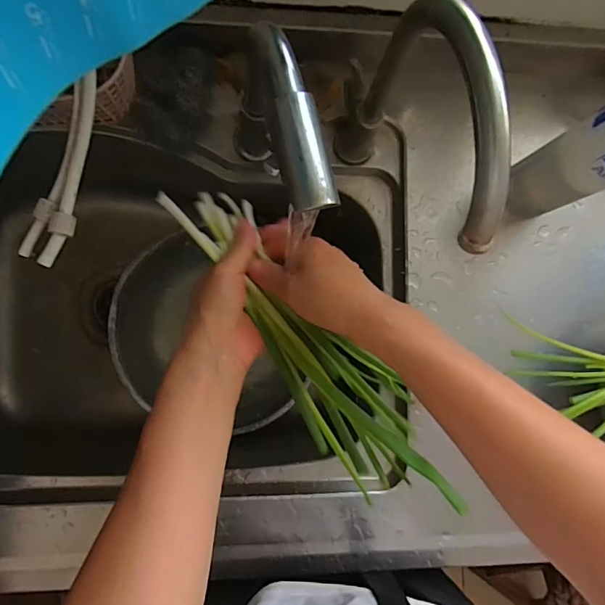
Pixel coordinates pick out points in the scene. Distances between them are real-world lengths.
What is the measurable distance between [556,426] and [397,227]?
29.4cm

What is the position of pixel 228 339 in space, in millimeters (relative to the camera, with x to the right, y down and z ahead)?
(-55, 27, 348)

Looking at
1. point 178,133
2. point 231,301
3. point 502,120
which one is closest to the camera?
point 502,120

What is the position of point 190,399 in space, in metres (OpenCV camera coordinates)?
(-0.078, 0.067, 0.324)

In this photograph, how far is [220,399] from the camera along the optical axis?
335 mm

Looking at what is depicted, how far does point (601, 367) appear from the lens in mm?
429

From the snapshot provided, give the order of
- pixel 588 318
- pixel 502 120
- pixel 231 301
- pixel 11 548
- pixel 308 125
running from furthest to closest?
pixel 11 548
pixel 588 318
pixel 231 301
pixel 308 125
pixel 502 120

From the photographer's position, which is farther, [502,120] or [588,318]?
[588,318]

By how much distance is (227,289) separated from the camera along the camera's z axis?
36.2 centimetres

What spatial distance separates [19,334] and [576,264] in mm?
696

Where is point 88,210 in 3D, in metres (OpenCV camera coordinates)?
(-0.297, -0.127, 0.649)

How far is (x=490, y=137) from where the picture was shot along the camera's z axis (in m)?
0.23

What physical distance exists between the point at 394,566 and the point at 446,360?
29.0 centimetres

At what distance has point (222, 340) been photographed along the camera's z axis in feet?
1.13

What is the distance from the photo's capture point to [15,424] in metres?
0.60

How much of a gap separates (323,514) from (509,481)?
25.4 centimetres

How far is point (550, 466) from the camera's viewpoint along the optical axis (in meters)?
0.25

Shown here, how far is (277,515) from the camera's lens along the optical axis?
0.47m

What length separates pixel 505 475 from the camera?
0.875ft

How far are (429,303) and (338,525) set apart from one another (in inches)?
9.64

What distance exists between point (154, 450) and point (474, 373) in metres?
0.21

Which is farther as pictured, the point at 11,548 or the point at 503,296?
the point at 11,548

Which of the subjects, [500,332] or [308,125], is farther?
[500,332]
